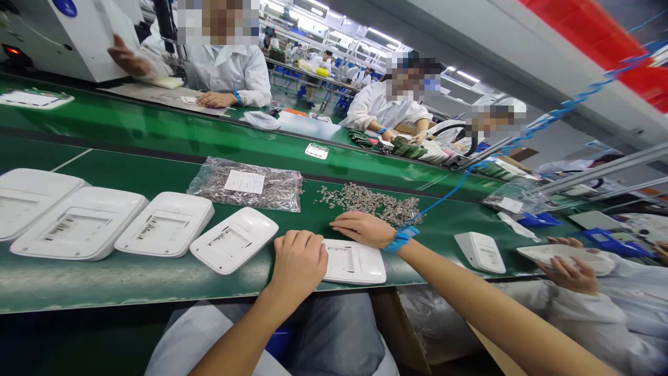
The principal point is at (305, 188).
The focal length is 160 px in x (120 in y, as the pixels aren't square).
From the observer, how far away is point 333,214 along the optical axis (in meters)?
0.443

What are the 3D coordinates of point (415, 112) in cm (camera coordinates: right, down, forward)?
(72.3, -66.1, 107.8)

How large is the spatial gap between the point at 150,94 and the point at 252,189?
0.687 metres

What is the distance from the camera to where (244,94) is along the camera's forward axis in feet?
2.552

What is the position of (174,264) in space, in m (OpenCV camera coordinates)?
(-0.204, 0.155, 0.255)

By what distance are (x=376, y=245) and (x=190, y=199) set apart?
1.185 feet

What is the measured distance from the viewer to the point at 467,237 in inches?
19.70

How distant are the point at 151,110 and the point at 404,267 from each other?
1152mm

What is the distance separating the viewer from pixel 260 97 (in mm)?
850

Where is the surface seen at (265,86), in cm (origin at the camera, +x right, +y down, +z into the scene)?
(-21.4, -72.8, 88.0)

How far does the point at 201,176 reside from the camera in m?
0.375

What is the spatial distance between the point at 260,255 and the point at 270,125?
2.051ft

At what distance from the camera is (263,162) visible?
129.3 centimetres

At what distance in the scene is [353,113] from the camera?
99.5cm

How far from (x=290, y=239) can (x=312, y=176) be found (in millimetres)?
326

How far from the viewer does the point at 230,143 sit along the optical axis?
118.7cm

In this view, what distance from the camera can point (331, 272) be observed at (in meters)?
0.307
